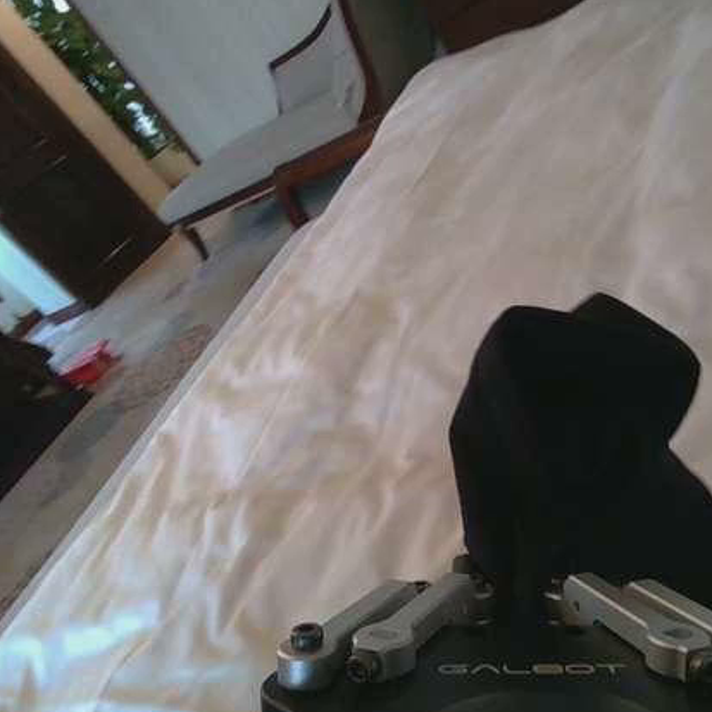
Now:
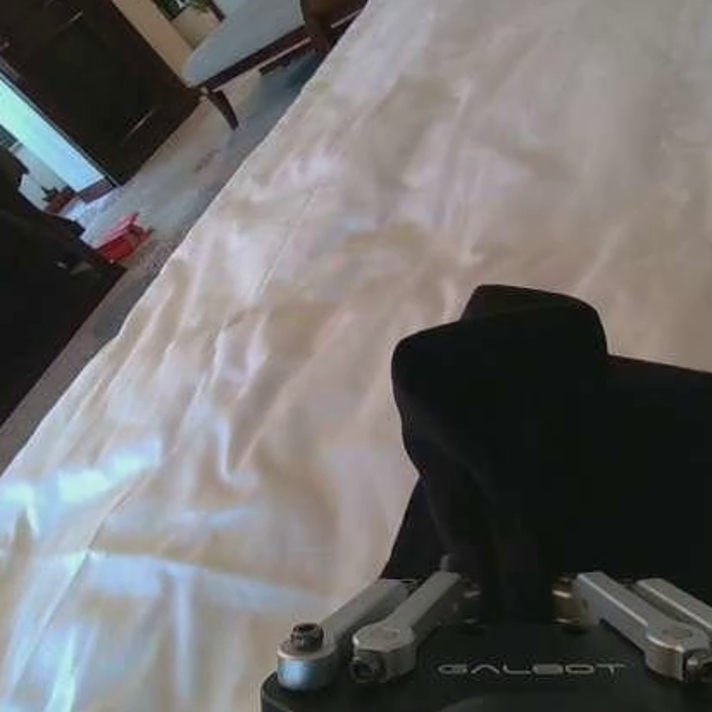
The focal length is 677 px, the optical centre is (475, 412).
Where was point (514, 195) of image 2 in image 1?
[438, 412]
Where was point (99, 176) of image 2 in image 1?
[69, 301]
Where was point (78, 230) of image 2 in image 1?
[46, 355]
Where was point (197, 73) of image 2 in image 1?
[173, 212]
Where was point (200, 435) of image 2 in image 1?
[193, 602]
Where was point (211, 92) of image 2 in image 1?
[184, 228]
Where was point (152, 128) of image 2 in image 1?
[125, 256]
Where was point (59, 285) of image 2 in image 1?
[26, 409]
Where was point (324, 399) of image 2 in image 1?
[293, 576]
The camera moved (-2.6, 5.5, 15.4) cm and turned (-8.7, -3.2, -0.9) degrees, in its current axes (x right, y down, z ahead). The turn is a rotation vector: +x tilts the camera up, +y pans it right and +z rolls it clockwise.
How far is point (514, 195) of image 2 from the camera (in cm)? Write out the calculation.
Same point in image 1: (438, 412)
Lens distortion: small
Without the rotation = (438, 412) rotated by (8.7, 3.2, 0.9) degrees = (477, 308)
Parallax in y = 308 - 195 = 113 px
Pixels from centre = 308 - 412 = -104 px
Depth = (focal length * move down - pixels from centre * move ahead) / parallax = (677 * 5.5 - (-104) * 15.4) / 113 = (3723.5 - (-1601.6)) / 113 = 5325.1 / 113 = 47.1 cm
